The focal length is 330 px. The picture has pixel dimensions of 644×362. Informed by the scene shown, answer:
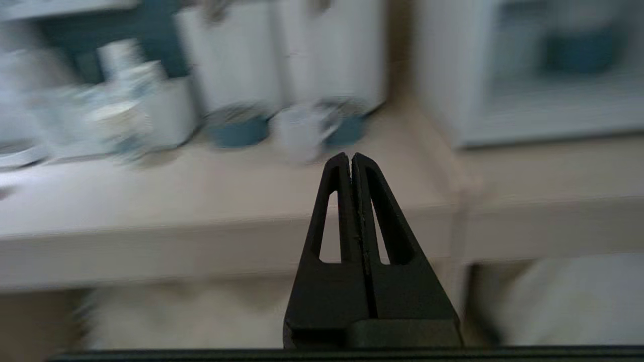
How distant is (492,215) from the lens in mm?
403

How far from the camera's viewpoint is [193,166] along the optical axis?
56.8cm

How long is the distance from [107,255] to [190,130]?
318mm

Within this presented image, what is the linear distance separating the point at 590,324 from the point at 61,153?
108.3cm

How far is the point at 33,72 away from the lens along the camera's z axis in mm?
625

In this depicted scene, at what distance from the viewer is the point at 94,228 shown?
16.92 inches

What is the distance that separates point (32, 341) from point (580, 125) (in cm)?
108.7

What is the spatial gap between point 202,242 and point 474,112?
42.0cm

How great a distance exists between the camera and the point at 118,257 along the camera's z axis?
0.45 metres

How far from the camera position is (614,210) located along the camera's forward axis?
1.283ft

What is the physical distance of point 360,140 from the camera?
1.931 ft

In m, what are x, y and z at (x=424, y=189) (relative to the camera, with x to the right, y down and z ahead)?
(0.131, 0.012, 0.427)

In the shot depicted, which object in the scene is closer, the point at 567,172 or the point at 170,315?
the point at 567,172

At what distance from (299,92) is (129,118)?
0.31 m

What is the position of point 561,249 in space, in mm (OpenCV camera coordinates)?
(316, 92, 433)

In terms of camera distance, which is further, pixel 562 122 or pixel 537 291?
pixel 537 291

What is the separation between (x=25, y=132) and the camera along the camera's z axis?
0.69 meters

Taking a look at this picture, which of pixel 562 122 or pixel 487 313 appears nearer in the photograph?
pixel 562 122

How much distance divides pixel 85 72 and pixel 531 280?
1010 mm

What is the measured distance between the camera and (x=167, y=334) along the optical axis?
70.3cm

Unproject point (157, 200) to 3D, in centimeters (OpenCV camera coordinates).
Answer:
(-24.1, 3.0, 47.5)
